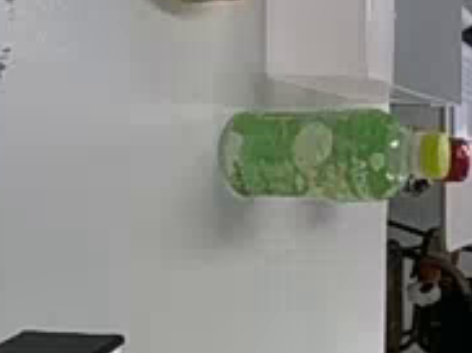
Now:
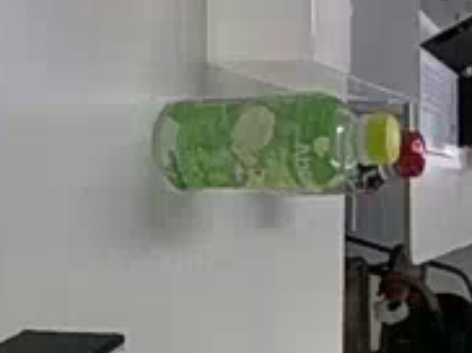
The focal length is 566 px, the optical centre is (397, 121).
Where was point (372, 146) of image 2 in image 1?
[425, 162]
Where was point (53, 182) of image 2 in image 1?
[136, 196]
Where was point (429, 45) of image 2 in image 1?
[465, 35]
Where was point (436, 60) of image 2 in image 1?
[471, 49]
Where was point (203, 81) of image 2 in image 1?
[262, 92]
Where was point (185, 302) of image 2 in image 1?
[247, 299]
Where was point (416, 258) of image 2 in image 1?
[450, 245]
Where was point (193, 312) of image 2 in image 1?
[254, 308]
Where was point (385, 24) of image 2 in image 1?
[427, 25]
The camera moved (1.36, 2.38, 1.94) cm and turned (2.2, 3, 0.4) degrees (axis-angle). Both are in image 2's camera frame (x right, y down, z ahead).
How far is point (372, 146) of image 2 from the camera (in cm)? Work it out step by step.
Match in image 1: (425, 162)
Lens distortion: small
With the camera's turn undone = (425, 162) rotated by (-2.2, -3, -0.4) degrees = (396, 184)
Parallax in y = 184 - 146 = 38 px
Pixels from centre = 184 - 121 = 63 px
Depth = (focal length × move down - pixels from centre × move ahead) / parallax = (566 × 2.38 - 63 × 1.94) / 38 = (1347.08 - 122.22) / 38 = 1224.86 / 38 = 32.2 cm
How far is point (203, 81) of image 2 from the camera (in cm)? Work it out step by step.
Match in image 1: (262, 92)
Lens distortion: small
With the camera's turn undone = (262, 92) rotated by (-2.2, -3, -0.4) degrees = (230, 115)
Parallax in y = 115 - 81 = 34 px
Pixels from centre = 115 - 121 = -6 px
Depth = (focal length × move down - pixels from centre × move ahead) / parallax = (566 × 2.38 - (-6) × 1.94) / 34 = (1347.08 - (-11.64)) / 34 = 1358.72 / 34 = 40.0 cm
